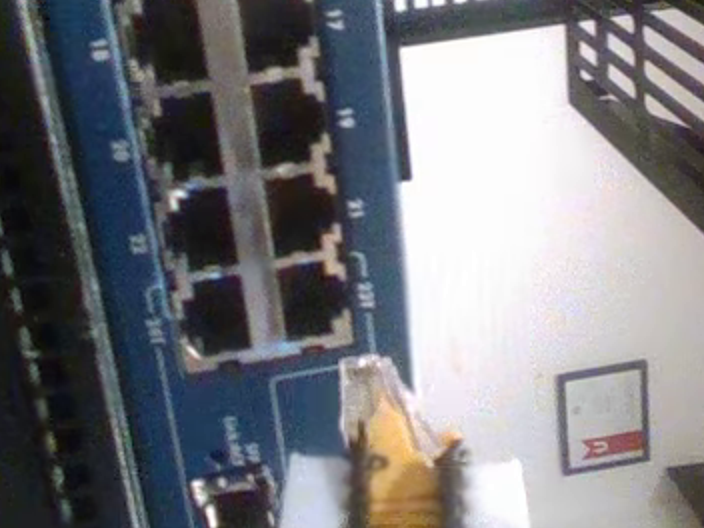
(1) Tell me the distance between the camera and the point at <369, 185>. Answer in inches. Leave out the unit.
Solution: 6.8
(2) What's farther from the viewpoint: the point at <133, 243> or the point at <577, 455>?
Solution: point at <577, 455>
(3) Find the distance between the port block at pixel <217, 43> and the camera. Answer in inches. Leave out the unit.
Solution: 6.3
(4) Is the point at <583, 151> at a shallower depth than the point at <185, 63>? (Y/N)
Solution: N
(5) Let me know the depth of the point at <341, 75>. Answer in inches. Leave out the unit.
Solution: 6.5
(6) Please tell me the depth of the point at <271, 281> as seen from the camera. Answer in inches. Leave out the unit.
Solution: 6.9
